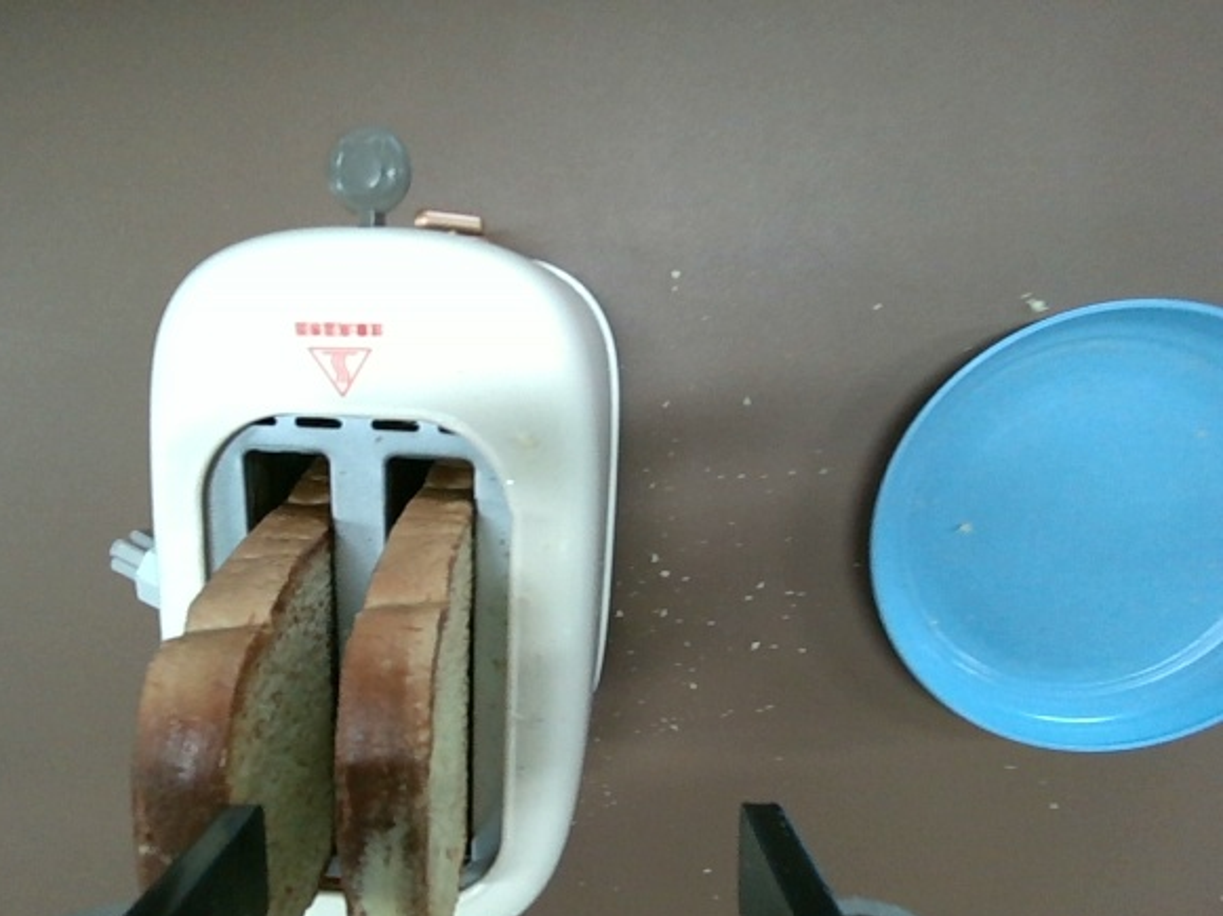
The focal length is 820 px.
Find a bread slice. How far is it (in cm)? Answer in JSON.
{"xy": [238, 693], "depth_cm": 17.5}
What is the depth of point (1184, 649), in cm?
36.7
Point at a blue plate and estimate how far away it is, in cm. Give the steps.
Location: (1047, 521)
Endpoints: (1047, 321), (1047, 746)
Span in pixels = 746 − 321 = 425 px
Actual span ≈ 19.0 cm
Depth = focal length × actual span ÷ span in pixels = 820 × 19.0 ÷ 425 = 36.7 cm
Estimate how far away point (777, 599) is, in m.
0.387
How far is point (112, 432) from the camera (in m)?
0.398
